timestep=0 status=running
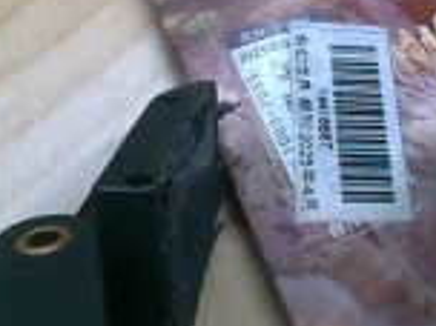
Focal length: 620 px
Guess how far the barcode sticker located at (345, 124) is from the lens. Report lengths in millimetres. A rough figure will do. 96 mm
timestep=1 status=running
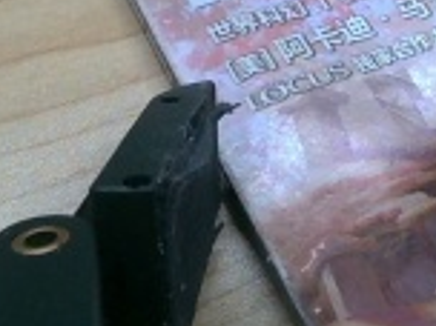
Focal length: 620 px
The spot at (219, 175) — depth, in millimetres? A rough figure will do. 107 mm
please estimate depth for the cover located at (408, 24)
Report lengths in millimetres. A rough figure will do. 123 mm
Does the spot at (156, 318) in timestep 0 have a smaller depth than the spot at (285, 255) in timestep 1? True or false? true
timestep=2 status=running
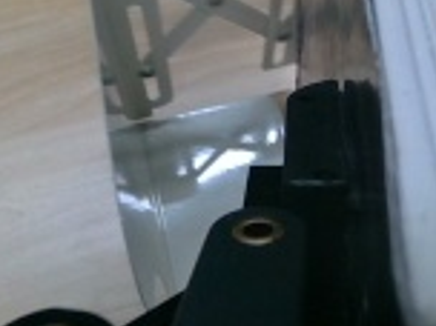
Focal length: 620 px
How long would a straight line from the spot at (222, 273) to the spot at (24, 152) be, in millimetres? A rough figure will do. 333 mm
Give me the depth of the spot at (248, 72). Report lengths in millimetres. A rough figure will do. 400 mm
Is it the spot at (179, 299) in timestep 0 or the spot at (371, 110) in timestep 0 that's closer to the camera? the spot at (179, 299) in timestep 0
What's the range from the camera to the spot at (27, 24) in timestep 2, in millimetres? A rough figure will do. 417 mm
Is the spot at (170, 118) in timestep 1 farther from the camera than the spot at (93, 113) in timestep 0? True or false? false
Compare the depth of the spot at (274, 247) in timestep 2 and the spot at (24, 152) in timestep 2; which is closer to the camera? the spot at (274, 247) in timestep 2
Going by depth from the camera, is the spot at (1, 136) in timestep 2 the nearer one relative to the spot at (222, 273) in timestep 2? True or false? false
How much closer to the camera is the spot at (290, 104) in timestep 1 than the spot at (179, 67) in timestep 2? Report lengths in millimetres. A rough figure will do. 290 mm
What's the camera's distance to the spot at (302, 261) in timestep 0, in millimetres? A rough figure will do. 100 mm
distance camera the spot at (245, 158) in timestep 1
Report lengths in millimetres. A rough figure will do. 108 mm
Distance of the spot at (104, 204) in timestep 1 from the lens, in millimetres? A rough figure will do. 72 mm
